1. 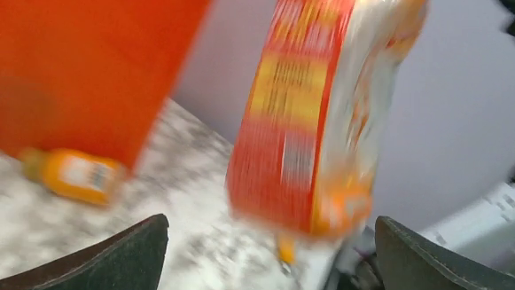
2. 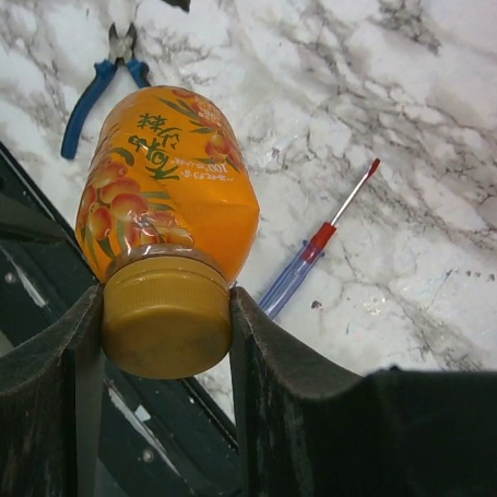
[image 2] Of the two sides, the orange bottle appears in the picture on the left.
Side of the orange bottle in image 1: left.
